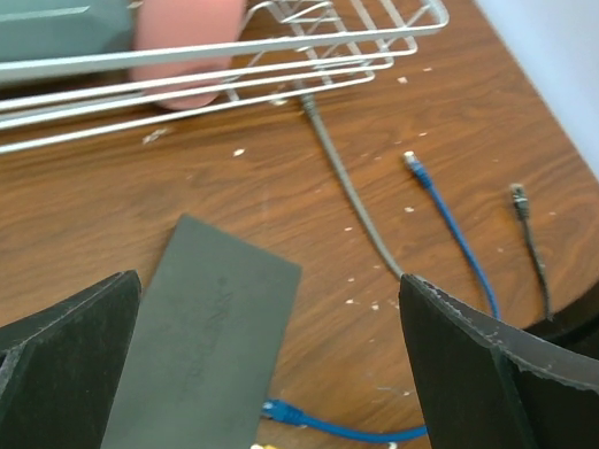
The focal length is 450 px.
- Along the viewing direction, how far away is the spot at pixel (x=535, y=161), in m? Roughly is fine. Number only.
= 0.59
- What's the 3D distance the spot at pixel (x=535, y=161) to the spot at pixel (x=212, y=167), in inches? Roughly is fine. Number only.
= 18
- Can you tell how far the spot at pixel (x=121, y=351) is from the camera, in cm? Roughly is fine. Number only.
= 13
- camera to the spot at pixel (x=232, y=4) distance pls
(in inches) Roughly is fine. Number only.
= 11
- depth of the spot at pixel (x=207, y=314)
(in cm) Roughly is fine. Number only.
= 30
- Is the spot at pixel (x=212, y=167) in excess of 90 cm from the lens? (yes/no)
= No.
